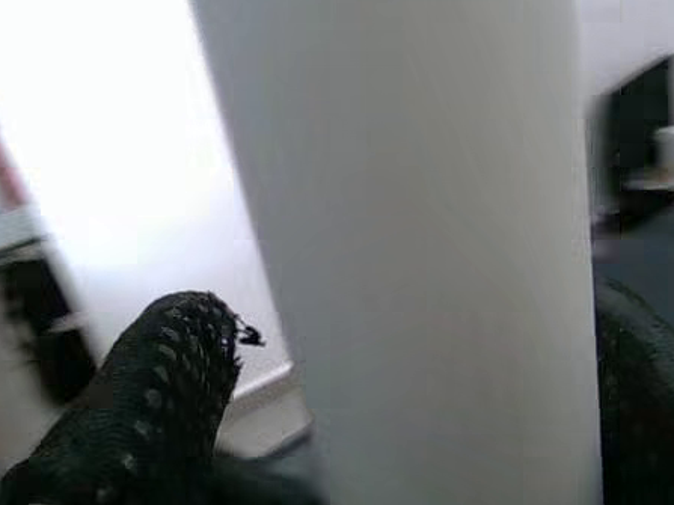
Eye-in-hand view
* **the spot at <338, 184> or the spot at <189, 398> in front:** the spot at <338, 184>
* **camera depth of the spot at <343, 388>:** 0.063 m
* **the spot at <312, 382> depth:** 0.066 m
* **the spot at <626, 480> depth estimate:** 0.068 m
